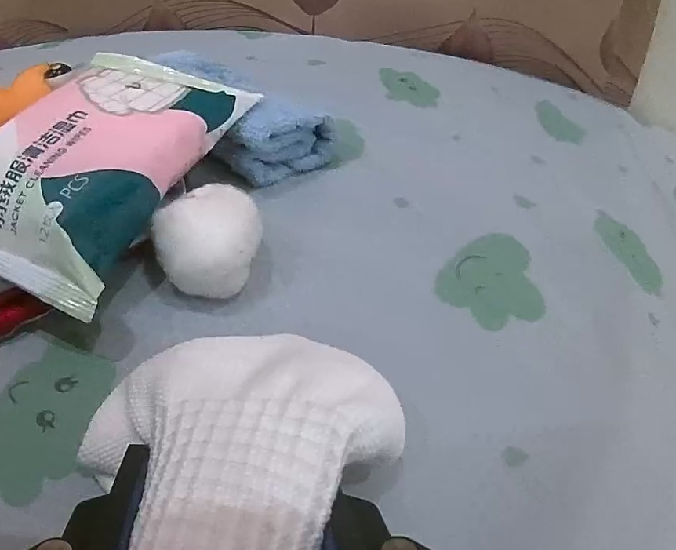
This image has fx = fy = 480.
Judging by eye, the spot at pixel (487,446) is 14.3 cm from the camera.
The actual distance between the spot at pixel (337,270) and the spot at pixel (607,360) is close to 12.0 cm.
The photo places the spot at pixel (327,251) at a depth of 19.9 cm.
